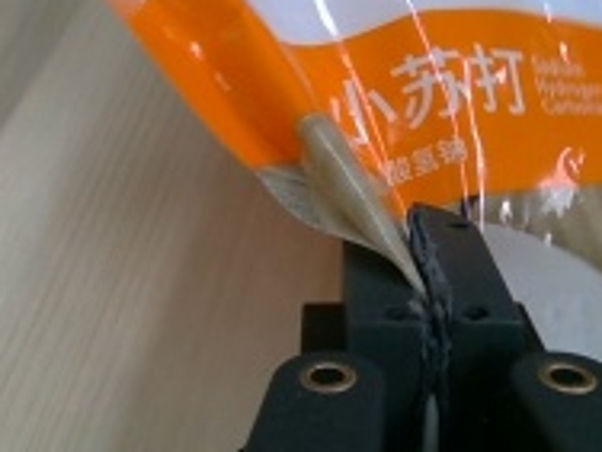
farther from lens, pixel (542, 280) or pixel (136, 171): Pixel (136, 171).
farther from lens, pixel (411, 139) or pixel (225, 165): Pixel (225, 165).
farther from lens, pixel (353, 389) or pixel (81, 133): Pixel (81, 133).
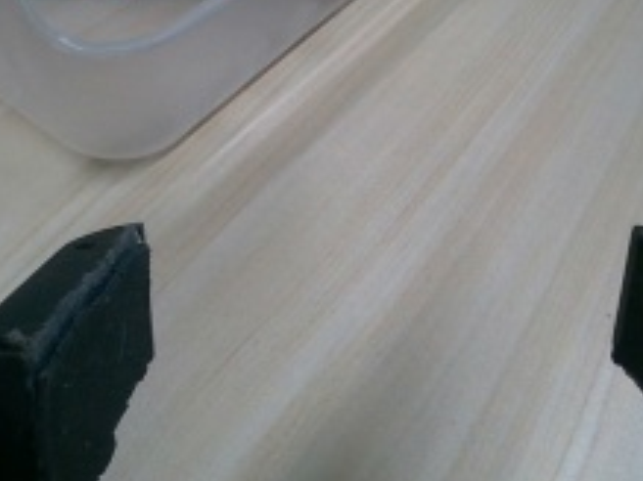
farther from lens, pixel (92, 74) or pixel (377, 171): Pixel (377, 171).
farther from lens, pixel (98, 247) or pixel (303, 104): Pixel (303, 104).
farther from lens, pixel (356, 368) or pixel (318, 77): Pixel (318, 77).
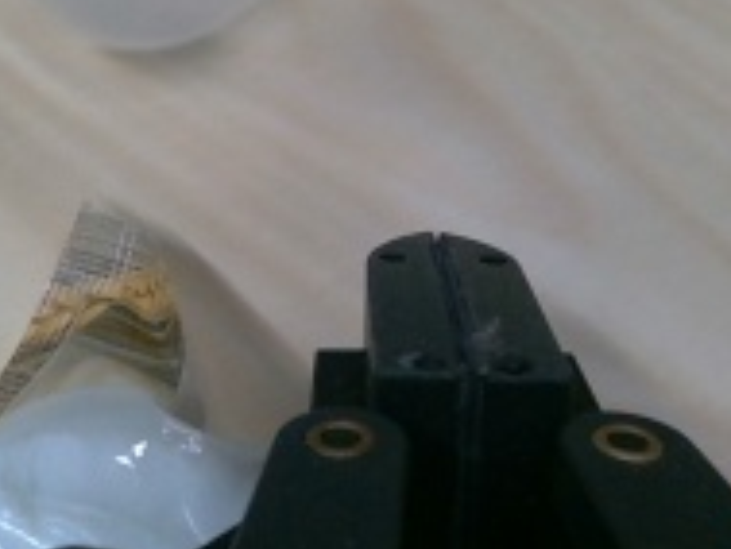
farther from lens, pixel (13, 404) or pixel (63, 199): Pixel (63, 199).
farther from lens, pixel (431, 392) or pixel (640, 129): Pixel (640, 129).
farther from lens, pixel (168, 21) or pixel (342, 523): Pixel (168, 21).
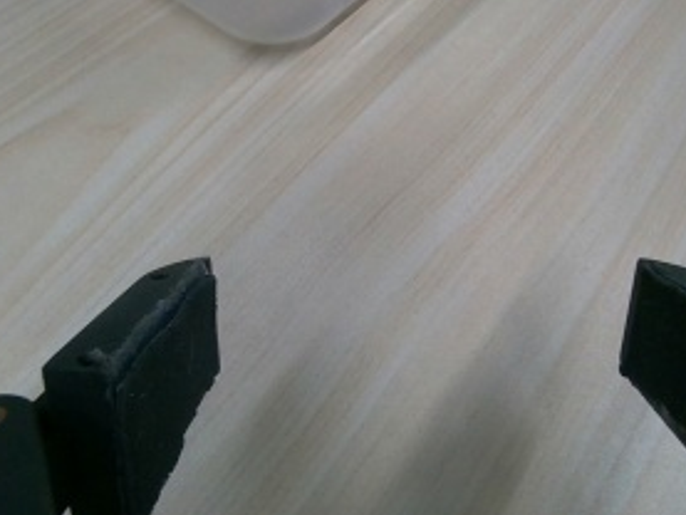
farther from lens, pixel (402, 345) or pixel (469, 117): Pixel (469, 117).
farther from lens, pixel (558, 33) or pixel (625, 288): Pixel (558, 33).
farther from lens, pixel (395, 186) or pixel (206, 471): Pixel (395, 186).
